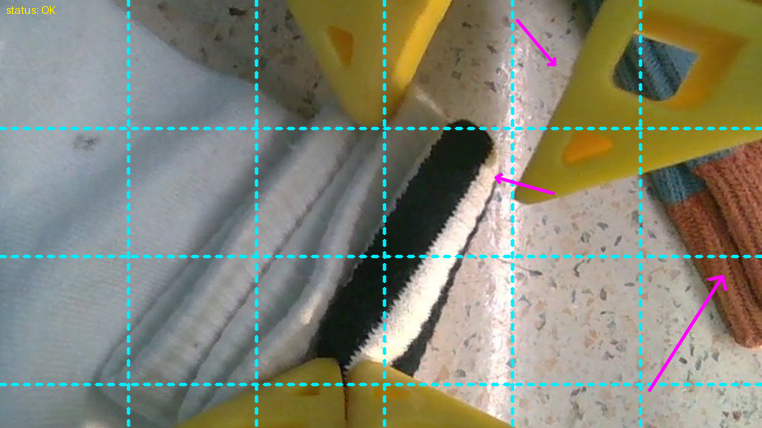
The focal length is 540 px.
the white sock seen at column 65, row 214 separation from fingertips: 6 cm
